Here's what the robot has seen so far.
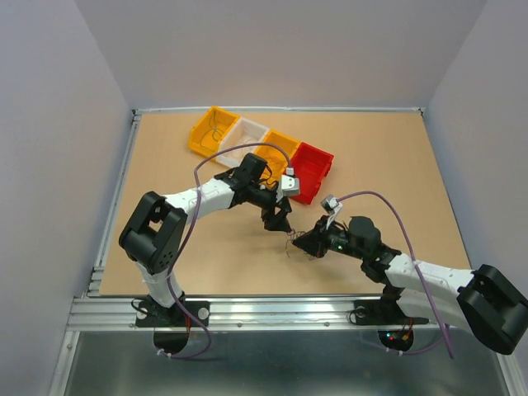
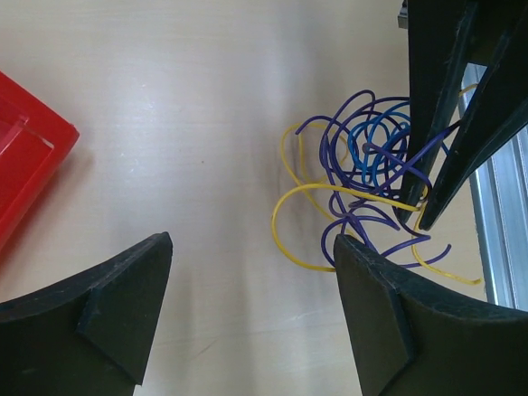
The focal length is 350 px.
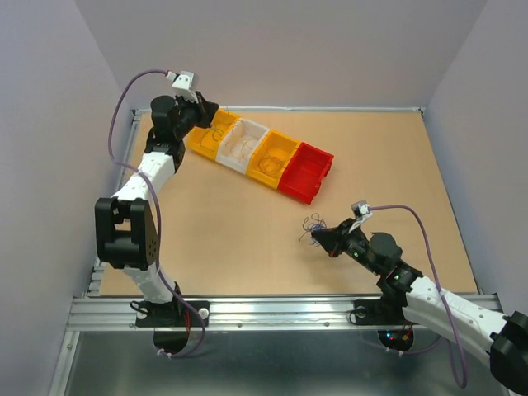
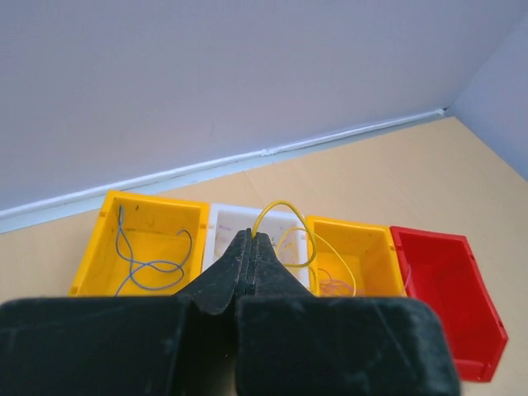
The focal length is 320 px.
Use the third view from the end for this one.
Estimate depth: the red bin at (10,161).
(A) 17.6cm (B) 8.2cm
A
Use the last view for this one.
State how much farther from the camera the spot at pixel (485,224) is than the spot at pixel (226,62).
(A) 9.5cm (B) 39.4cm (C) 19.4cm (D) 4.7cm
C
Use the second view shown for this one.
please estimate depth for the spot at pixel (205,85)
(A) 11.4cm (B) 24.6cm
B
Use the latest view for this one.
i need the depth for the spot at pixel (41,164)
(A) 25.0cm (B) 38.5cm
B
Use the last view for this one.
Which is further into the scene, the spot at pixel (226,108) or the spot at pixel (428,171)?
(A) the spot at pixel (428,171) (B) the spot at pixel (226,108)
A
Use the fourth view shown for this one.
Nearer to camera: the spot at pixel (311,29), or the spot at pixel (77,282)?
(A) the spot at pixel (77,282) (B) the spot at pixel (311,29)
A
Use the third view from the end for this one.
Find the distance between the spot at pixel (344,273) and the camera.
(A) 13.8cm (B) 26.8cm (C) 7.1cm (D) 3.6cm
A
